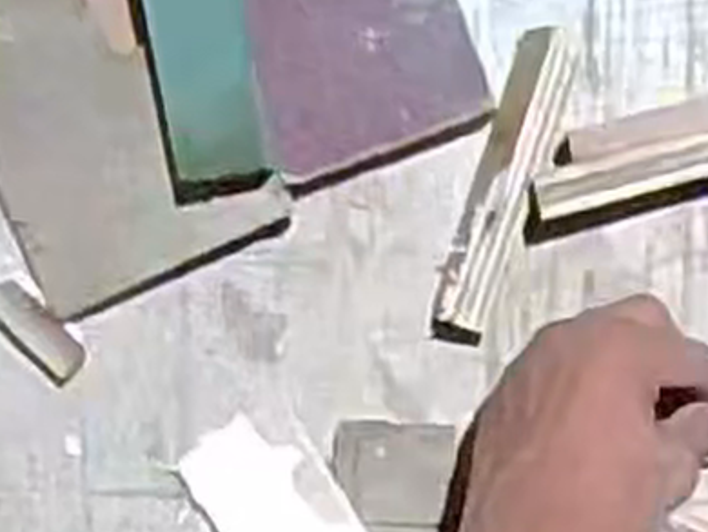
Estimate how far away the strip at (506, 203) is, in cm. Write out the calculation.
Edge pixels: (560, 28), (452, 341)
Actual size ≈ 13.4 cm
Apparent size = sqrt((560 - 452)^2 + (341 - 28)^2) = 331 px
Focal length ≈ 1420 px
Distance from the camera = focal length * actual size / apparent size = 1420 * 13.4 / 331 = 57.5 cm
